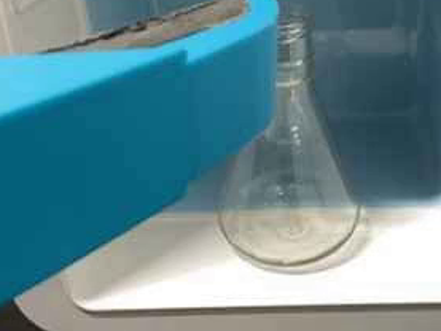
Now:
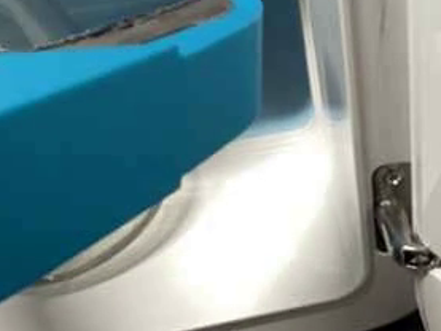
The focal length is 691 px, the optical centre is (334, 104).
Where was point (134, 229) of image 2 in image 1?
[334, 247]
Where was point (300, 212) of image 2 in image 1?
[434, 253]
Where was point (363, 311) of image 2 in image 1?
out of view
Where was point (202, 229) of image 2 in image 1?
[373, 254]
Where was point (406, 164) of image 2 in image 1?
out of view
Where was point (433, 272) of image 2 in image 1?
out of view
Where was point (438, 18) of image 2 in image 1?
out of view
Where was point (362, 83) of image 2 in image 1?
out of view
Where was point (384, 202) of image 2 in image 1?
out of view
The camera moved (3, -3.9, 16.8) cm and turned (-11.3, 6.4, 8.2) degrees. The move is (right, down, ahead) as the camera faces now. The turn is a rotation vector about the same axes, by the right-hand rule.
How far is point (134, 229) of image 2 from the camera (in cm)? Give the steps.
In image 1: (334, 247)
Lens distortion: small
Corrected for the turn = (334, 247) rotated by (11.3, -6.4, -8.2) degrees = (268, 113)
Parallax in x = 268 - 134 = 134 px
Pixels from centre = 268 - 334 = -66 px
Depth = (focal length · move right - pixels from centre · move ahead) / parallax = (691 · 3 - (-66) · 16.8) / 134 = (2073 - (-1108.8)) / 134 = 3181.8 / 134 = 23.7 cm
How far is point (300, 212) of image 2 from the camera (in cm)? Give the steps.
In image 1: (434, 253)
Lens distortion: small
Corrected for the turn = (434, 253) rotated by (11.3, -6.4, -8.2) degrees = (365, 104)
Parallax in y = 104 - 212 = -108 px
Pixels from centre = 104 - 104 = 0 px
Depth = (focal length · move down - pixels from centre · move ahead) / parallax = (691 · (-3.9) - 0 · 16.8) / (-108) = (-2694.9 - 0) / (-108) = -2694.9 / (-108) = 25.0 cm
